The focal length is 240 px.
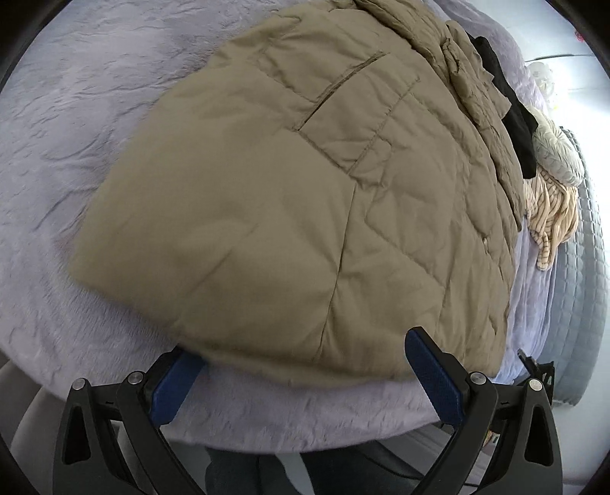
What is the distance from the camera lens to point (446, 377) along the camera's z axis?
0.066 metres

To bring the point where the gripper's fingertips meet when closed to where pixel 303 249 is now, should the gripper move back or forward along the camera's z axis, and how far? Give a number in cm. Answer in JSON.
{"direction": "back", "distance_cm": 3.0}

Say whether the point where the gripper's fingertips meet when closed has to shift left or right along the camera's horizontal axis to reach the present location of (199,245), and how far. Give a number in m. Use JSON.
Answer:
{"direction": "left", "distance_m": 0.038}

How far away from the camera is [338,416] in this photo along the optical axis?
14.0 cm

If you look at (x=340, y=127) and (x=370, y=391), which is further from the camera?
(x=370, y=391)

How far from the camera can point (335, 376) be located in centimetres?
12.0

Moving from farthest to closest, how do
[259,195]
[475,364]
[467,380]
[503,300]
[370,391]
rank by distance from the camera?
[503,300]
[475,364]
[370,391]
[259,195]
[467,380]

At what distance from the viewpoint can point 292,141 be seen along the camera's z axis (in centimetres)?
10.1

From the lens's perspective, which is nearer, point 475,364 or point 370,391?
point 370,391

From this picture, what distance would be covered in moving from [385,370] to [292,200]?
0.370 ft

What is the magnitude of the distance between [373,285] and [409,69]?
0.201 meters

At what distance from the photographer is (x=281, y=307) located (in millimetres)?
95

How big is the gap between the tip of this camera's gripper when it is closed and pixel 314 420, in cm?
7.6

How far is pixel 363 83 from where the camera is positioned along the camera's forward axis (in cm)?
11.9

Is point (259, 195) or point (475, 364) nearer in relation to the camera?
point (259, 195)

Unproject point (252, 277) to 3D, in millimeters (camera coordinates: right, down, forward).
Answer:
(-21, 7, 88)

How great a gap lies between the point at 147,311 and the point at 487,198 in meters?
0.301

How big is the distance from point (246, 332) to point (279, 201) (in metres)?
0.057

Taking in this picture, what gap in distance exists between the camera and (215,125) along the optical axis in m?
0.083

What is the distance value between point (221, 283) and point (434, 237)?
0.134 meters

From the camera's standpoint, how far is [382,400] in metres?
0.157

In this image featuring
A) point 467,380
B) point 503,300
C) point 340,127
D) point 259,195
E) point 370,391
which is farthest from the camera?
point 503,300

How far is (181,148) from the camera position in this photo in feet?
0.253

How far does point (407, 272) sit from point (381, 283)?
0.022 meters

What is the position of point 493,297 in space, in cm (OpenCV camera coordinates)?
(23.4, 5.0, 22.2)

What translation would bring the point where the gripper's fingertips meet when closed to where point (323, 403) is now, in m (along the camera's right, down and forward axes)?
(0.012, 0.062, 0.003)

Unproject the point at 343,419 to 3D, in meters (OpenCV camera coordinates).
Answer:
(0.027, 0.118, 0.141)
